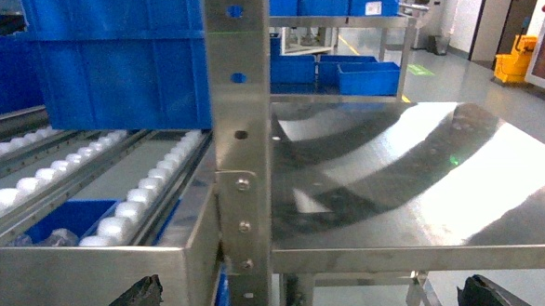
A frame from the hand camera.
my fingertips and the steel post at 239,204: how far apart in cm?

26.6 cm

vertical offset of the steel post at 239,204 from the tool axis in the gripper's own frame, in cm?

11.3 cm down

